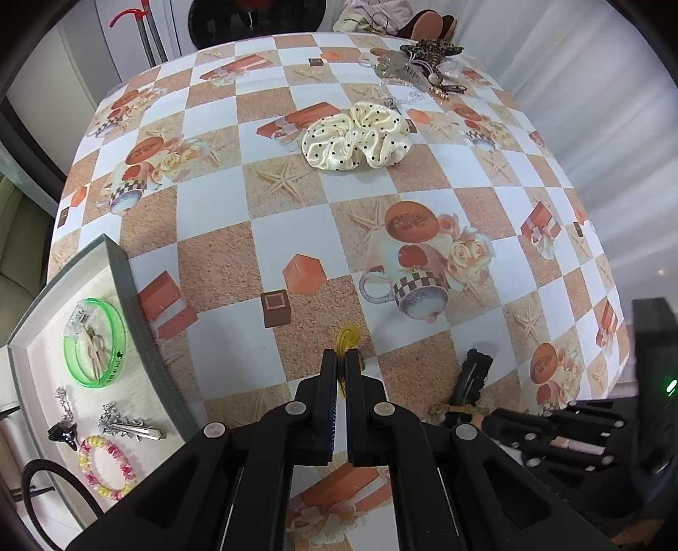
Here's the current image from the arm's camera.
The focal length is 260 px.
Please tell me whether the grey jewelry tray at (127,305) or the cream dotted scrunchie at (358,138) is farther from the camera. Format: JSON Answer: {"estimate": "cream dotted scrunchie"}
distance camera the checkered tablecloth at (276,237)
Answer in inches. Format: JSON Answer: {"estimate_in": 7.8}
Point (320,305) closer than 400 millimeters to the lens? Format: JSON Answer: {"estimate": true}
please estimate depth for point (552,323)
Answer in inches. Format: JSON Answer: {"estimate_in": 8.8}
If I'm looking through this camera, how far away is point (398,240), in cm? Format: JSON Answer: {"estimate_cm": 21.5}
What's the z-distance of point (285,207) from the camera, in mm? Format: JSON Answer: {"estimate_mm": 207}
